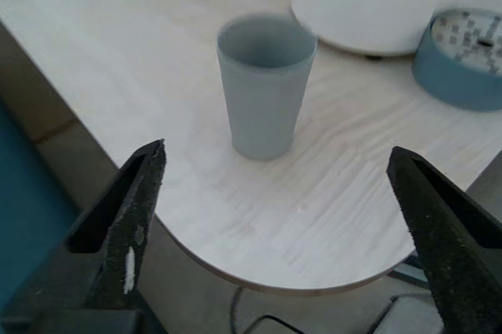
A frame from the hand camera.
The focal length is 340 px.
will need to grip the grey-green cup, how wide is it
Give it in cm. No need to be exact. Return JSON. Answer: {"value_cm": 7}
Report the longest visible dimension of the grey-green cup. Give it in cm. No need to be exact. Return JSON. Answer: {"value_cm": 14}
